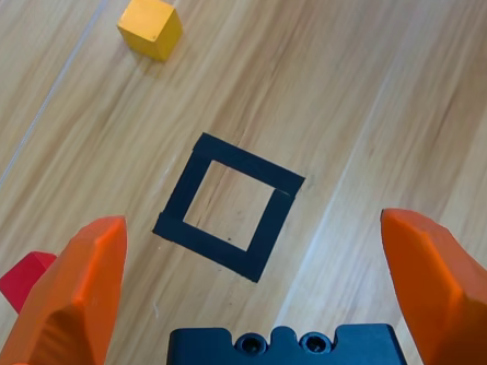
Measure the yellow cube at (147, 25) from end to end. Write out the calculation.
Real size ~ 5.3 cm
Endpoints: (123, 13), (177, 40)
Size in pixels = sqrt((177 - 123)**2 + (40 - 13)**2) = 60 px
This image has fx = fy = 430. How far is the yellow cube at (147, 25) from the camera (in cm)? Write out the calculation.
Depth = focal length * real size / size in pixels = 430 * 5.3 / 60 = 38.0 cm
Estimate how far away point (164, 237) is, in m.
0.381
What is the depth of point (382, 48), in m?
0.398
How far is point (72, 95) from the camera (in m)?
0.413
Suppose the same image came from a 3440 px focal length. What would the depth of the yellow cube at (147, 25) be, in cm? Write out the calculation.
Depth = focal length * real size / size in pixels = 3440 * 5.3 / 60 = 303.9 cm
